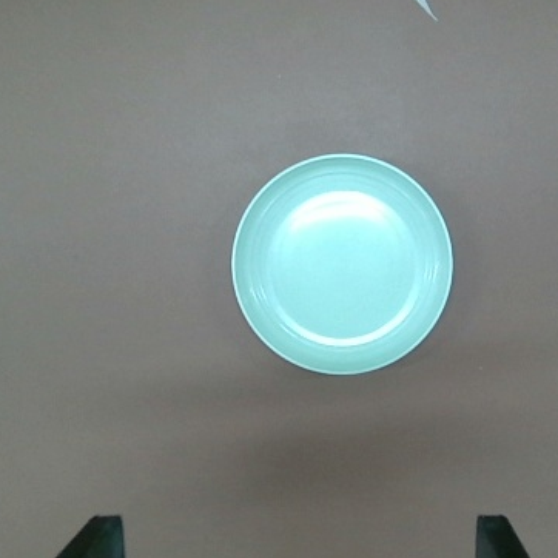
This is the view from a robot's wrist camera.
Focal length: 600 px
Measured in the wrist cam image, the green plate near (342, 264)'s vertical distance from the end effector's aim line is 6.3 cm up.
The range from the camera to the green plate is 55.4 cm.
In this image, the green plate sits on the gripper's right.
